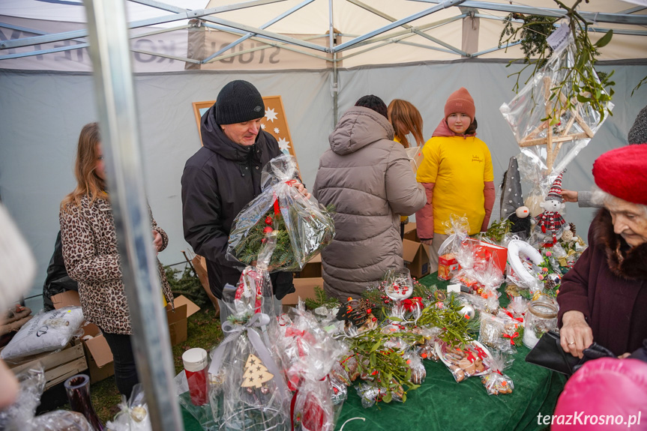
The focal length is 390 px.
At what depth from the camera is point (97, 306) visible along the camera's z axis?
212 cm

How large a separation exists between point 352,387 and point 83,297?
1.59 metres

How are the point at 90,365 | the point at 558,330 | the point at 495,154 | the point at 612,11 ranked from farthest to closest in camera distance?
the point at 495,154
the point at 612,11
the point at 90,365
the point at 558,330

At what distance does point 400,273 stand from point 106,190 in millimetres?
1684

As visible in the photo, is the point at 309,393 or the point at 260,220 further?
the point at 260,220

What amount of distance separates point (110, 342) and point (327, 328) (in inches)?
53.4

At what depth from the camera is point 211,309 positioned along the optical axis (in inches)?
174

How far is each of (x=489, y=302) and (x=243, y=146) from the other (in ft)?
5.37

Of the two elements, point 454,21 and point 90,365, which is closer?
point 90,365

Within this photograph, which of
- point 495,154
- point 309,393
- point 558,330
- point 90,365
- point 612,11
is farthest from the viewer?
point 495,154

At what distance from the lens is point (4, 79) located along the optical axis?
3.62 m

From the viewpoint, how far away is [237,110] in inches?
80.5

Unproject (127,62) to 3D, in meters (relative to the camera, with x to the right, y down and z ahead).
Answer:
(-0.27, -0.21, 0.53)

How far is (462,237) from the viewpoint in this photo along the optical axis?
2.68m

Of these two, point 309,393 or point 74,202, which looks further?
point 74,202

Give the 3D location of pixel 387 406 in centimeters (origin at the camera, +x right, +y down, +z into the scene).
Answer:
(25, 75, 151)

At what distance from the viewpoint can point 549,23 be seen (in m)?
2.35

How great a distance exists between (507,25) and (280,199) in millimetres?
1929

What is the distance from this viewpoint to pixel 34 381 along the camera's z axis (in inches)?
47.5

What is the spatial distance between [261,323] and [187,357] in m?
0.30

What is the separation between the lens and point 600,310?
1.58 metres

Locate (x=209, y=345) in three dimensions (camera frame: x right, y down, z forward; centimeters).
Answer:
(-111, 126, 375)

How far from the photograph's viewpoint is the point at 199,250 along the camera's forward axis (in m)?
2.11
